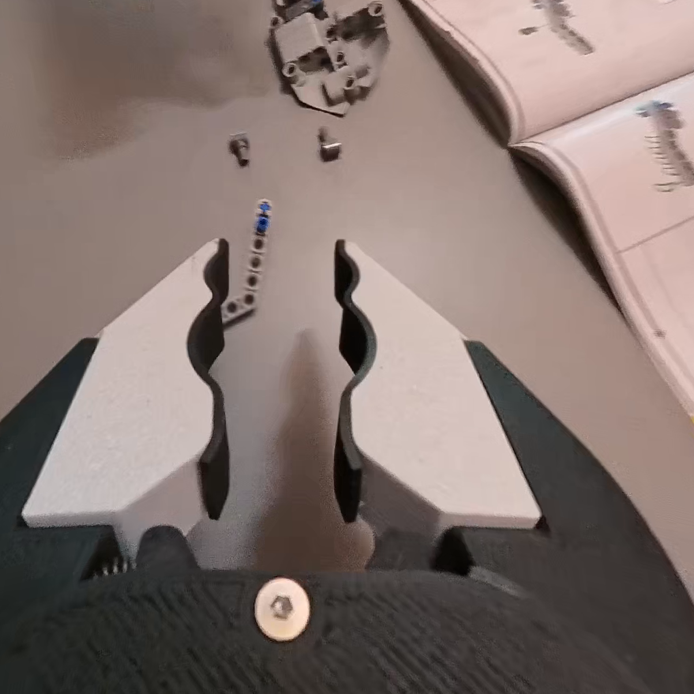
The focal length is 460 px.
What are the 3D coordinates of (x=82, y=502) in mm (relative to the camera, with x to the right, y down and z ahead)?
(-37, 21, 62)

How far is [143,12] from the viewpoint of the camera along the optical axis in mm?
219

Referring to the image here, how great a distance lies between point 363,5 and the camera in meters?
0.206

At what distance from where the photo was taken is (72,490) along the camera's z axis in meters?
0.063

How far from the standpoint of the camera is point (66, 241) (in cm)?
19.3

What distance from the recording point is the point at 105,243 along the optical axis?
0.195 m

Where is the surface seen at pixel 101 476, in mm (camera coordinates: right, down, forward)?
(-36, 18, 66)

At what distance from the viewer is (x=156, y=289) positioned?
3.96 inches

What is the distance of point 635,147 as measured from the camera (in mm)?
214

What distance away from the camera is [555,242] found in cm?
22.2

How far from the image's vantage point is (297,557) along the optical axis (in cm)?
18.4

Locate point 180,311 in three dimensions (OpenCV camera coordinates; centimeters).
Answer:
(-3.7, -0.8, 9.6)
